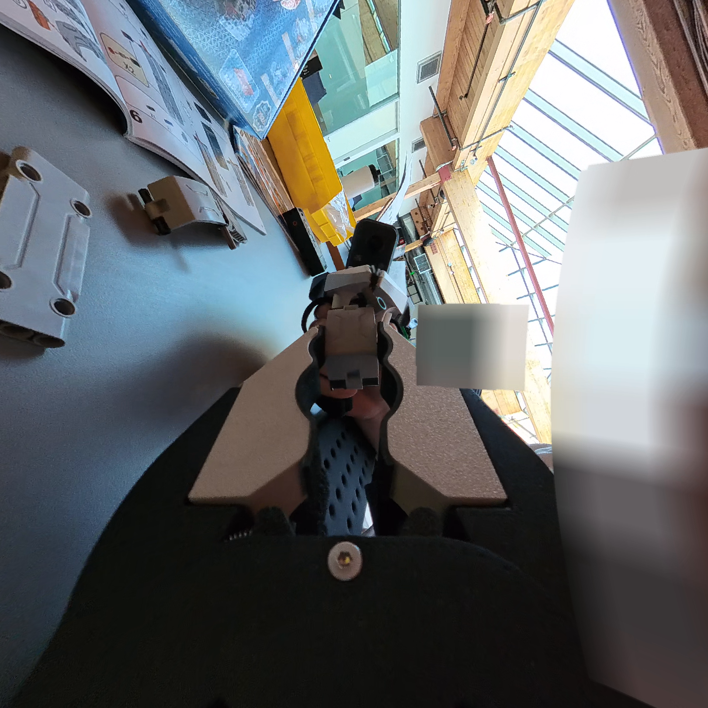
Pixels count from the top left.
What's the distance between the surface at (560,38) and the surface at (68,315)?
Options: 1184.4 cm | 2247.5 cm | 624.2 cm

624.2 cm

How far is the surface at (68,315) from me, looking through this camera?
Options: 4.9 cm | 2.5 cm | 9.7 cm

9.7 cm

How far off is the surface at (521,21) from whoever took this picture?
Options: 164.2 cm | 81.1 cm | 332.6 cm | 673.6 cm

332.6 cm

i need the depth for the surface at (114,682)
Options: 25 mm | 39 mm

39 mm

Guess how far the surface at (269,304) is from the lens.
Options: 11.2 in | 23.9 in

11.2 in

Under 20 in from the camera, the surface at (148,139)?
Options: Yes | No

Yes

